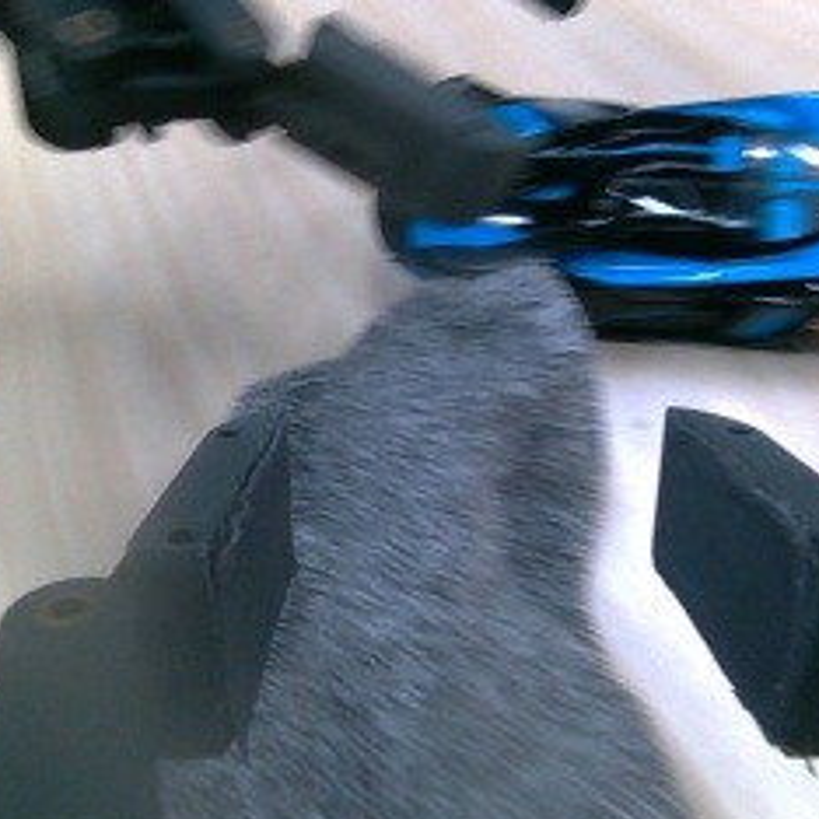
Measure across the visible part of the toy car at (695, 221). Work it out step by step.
True size ≈ 5.9 cm
Edges: (688, 336), (704, 105)
Size in the image = √((704 - 688)² + (336 - 105)²) = 232 px
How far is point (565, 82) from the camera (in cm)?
25.5
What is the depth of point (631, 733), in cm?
11.1
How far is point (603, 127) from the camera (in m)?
0.20
